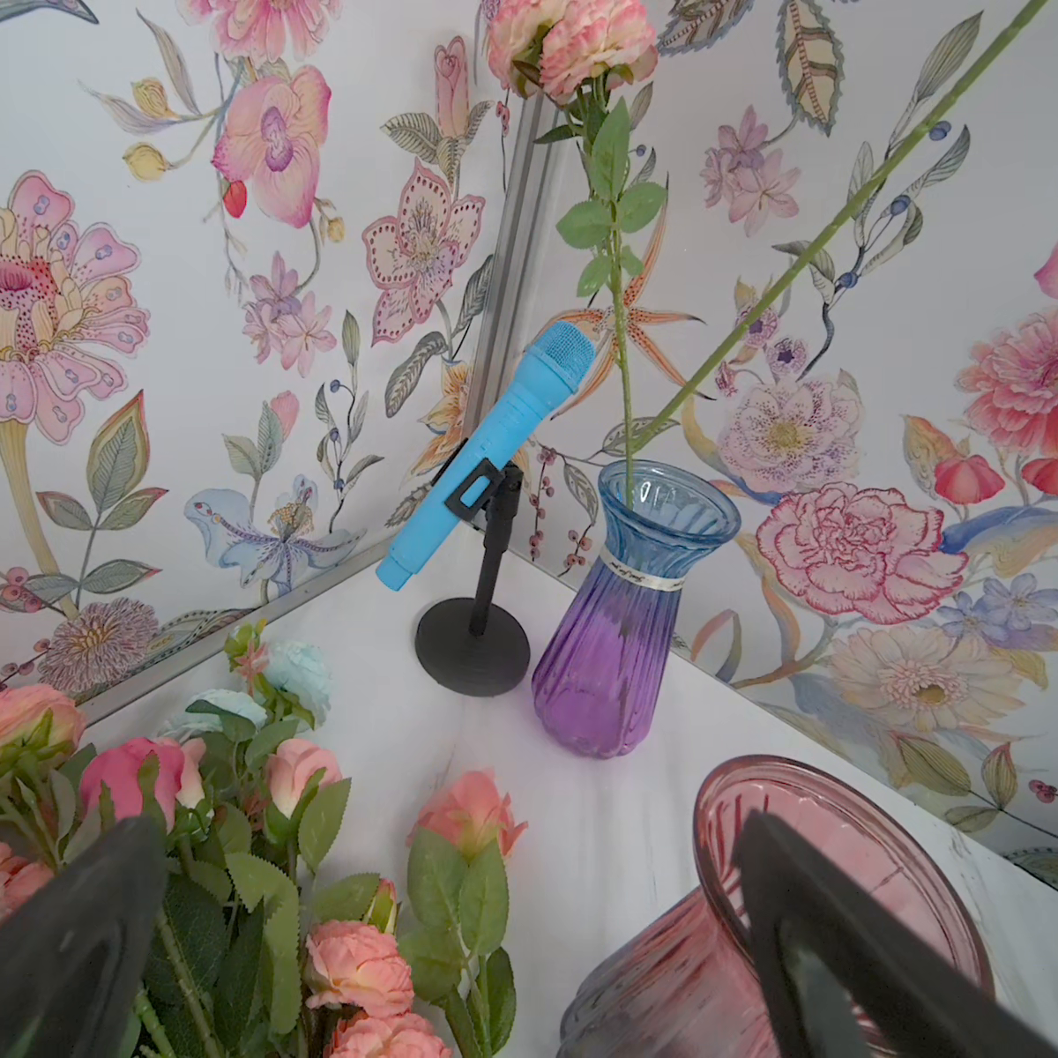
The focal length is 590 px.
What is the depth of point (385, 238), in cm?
52.6
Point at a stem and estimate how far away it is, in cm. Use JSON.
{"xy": [1003, 38], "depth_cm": 38.5}
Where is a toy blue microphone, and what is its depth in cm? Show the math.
Position in the image: (557, 361)
Edge pixels: (398, 589), (579, 331)
Apparent size = √((579 - 398)² + (589 - 331)²) = 315 px
True size ≈ 22.7 cm
Depth = focal length × true size / apparent size = 590 × 22.7 / 315 = 42.5 cm
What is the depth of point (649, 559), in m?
0.41
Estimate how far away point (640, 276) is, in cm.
60.2
